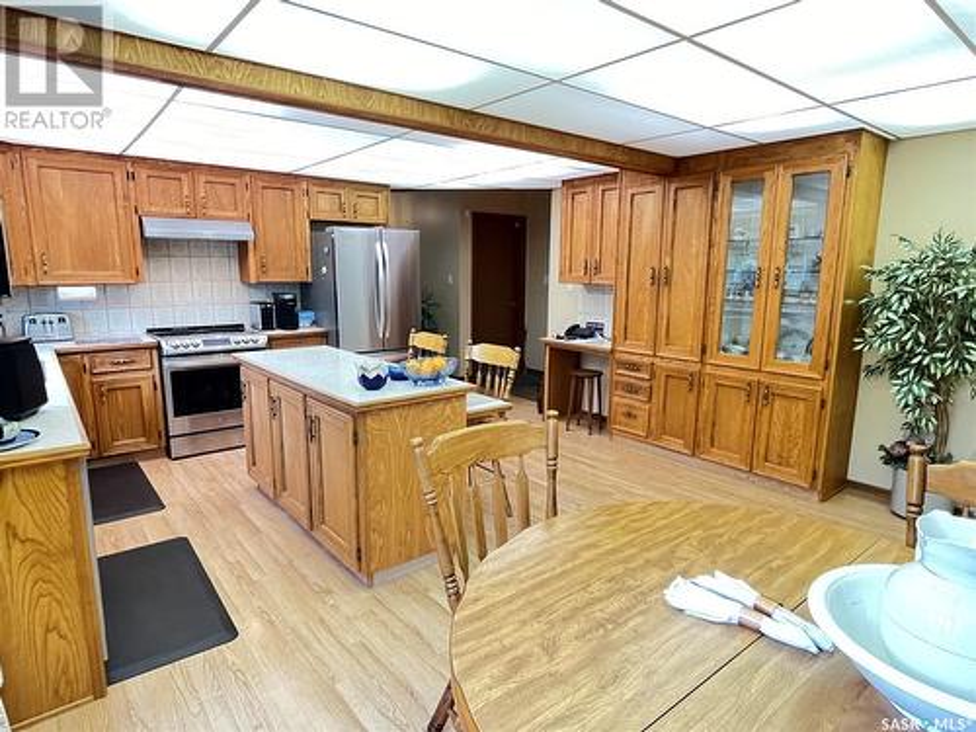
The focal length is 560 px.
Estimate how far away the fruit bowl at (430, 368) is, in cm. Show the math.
Endpoints: (404, 370), (455, 367)
Actual size ≈ 24.4 cm
Apparent size = √((455 − 404)² + (370 − 367)²) = 51 px
Depth = focal length × actual size / apparent size = 560 × 24.4 / 51 = 267.9 cm
